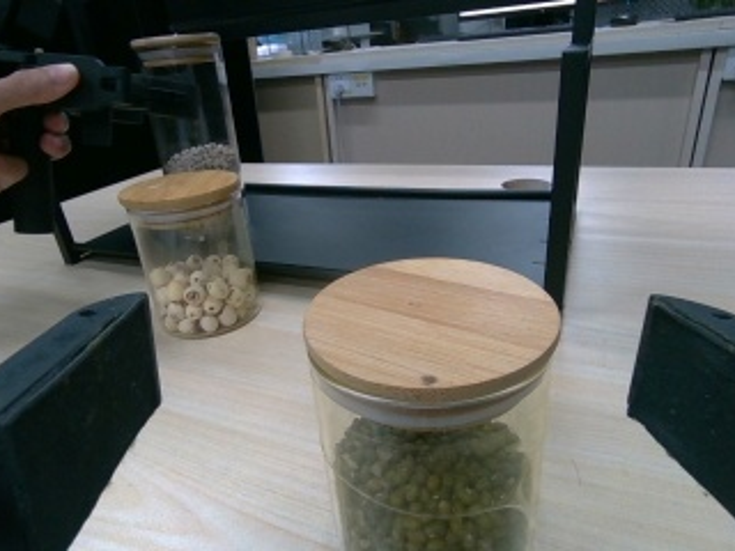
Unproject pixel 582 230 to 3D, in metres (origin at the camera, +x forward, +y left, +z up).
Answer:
(0.430, -0.181, 0.038)

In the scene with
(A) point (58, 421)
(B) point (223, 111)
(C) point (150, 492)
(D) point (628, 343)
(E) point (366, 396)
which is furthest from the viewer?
(B) point (223, 111)

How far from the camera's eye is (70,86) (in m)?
0.309

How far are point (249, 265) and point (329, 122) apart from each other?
174.5 centimetres

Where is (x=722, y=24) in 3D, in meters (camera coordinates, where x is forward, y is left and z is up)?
(1.451, -1.001, 0.711)

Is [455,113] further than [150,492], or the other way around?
[455,113]

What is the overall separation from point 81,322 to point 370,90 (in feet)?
6.310

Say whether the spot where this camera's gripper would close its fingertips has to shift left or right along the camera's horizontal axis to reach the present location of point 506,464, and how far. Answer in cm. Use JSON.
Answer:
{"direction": "right", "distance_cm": 2.9}

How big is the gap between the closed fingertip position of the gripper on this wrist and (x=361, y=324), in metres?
0.017

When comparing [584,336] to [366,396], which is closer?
[366,396]

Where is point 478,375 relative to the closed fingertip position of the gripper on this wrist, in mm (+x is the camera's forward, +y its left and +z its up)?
(-5, -20, -13)

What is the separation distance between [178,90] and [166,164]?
65 mm

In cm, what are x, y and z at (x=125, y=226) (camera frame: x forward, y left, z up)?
(49.2, 24.5, 5.0)

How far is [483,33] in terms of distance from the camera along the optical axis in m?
1.779

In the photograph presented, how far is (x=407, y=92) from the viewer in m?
1.860

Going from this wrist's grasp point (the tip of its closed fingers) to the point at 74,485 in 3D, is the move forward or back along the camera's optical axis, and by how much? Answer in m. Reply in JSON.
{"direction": "back", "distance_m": 0.047}

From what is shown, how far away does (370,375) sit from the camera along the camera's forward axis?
4.31 inches

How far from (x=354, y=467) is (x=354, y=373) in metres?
0.030

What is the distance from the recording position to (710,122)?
5.049ft

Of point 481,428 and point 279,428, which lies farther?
point 279,428

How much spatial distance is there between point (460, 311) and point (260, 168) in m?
0.670

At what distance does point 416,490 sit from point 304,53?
6.629ft

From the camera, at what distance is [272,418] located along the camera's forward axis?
0.229 m

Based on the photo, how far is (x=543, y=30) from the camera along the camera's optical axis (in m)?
1.696

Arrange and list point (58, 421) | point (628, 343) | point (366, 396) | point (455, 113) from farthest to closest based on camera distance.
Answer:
point (455, 113), point (628, 343), point (366, 396), point (58, 421)

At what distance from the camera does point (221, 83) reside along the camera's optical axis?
1.309 feet

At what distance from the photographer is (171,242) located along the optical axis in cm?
27.7
